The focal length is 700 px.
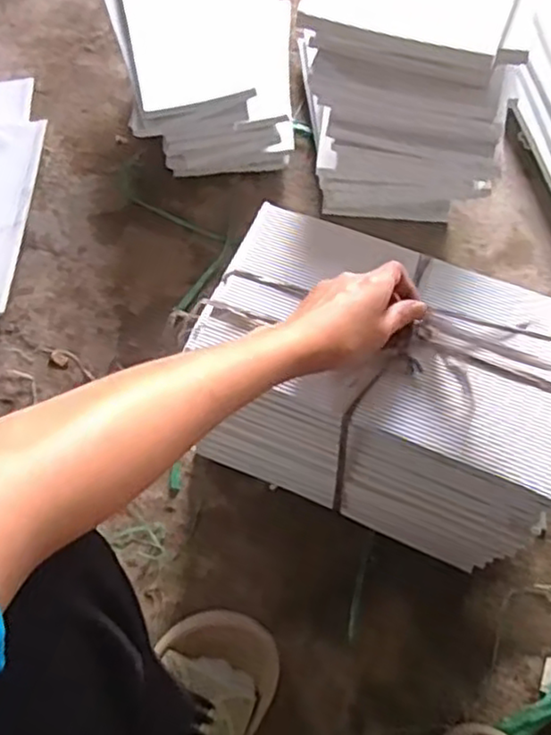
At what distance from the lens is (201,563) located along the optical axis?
2.208 ft

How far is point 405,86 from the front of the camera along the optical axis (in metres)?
0.57

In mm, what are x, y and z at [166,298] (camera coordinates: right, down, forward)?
(-124, -79, 776)

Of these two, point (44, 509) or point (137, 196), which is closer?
point (44, 509)

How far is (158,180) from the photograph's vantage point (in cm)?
85.8

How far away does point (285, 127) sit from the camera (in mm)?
814

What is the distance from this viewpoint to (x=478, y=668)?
2.105ft

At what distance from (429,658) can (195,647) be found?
20.7 centimetres

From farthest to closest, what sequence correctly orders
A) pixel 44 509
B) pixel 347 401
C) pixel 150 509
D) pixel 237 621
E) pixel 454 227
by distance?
1. pixel 454 227
2. pixel 150 509
3. pixel 237 621
4. pixel 347 401
5. pixel 44 509

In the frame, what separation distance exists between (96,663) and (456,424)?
0.902ft

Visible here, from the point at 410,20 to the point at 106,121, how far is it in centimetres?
50.0

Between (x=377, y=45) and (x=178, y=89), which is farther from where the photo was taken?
(x=178, y=89)

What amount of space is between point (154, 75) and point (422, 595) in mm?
608

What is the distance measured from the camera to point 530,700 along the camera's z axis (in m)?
0.63

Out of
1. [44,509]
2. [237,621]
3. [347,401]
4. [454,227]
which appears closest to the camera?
[44,509]

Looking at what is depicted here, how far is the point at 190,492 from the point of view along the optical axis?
70.3cm

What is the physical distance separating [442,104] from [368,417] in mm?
275

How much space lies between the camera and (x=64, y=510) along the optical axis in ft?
0.90

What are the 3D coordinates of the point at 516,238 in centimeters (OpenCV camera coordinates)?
(28.3, -15.4, 83.0)

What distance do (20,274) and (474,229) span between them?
1.770 ft

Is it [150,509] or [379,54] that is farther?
[150,509]

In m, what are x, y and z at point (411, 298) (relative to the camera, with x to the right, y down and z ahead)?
(0.095, -0.050, 0.499)

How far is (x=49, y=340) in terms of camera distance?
76.5cm
